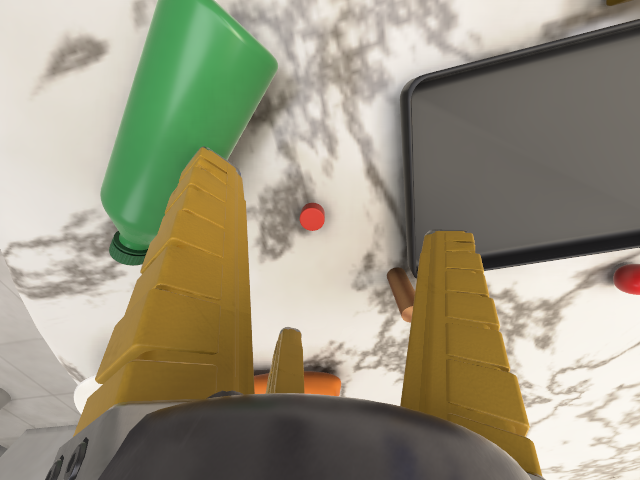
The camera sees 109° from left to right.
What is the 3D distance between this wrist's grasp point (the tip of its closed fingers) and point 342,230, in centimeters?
7.1

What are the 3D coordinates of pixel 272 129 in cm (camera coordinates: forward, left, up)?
(16.4, 3.4, 7.9)

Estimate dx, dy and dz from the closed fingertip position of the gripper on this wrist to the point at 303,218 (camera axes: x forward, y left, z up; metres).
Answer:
(0.046, 0.012, 0.028)

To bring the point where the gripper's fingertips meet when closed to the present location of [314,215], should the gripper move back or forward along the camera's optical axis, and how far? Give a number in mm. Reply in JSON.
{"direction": "forward", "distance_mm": 45}

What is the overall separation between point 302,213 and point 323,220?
1.7 cm

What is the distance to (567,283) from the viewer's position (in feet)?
0.727

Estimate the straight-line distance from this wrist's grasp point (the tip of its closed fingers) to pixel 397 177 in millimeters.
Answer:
95

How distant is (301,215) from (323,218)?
17 millimetres

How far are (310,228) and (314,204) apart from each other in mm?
20

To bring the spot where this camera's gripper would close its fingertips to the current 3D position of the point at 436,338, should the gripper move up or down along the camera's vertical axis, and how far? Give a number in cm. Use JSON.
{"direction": "down", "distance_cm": 1.8}

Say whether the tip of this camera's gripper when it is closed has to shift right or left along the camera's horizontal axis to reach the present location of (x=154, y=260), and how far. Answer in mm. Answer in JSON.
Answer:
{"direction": "left", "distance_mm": 39}

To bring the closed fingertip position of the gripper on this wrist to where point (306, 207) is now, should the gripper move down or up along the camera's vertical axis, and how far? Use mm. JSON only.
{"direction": "up", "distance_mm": 37}

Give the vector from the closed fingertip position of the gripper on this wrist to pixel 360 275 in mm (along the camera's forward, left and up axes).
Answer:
(88, -40, -23)

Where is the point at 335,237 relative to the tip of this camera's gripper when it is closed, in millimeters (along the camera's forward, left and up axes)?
(69, -15, 13)

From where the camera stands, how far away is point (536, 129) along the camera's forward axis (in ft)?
0.515

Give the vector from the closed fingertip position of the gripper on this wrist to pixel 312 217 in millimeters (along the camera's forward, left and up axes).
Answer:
(46, 5, 29)

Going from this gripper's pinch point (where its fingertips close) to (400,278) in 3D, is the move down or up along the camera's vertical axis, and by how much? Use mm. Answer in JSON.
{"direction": "down", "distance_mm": 23}

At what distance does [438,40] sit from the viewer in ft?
0.454

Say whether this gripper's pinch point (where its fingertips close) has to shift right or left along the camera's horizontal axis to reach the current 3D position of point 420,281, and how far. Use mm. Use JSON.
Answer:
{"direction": "right", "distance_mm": 41}

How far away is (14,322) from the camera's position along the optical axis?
4.738 feet
